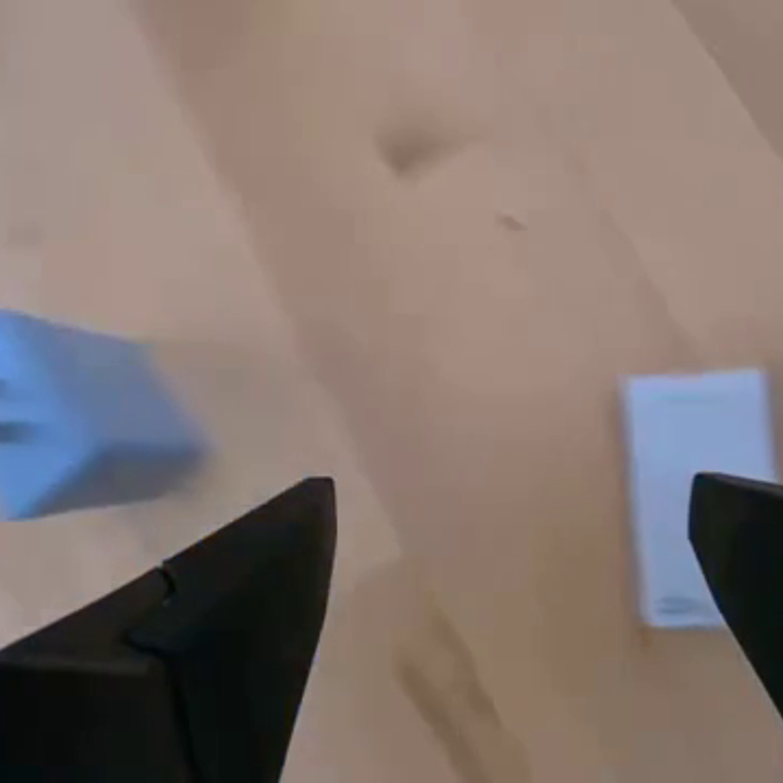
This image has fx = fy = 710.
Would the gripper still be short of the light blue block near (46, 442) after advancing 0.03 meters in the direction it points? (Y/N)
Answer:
Y
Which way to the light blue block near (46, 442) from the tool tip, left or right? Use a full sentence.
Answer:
The light blue block near (46, 442) is positioned to the gripper's left.
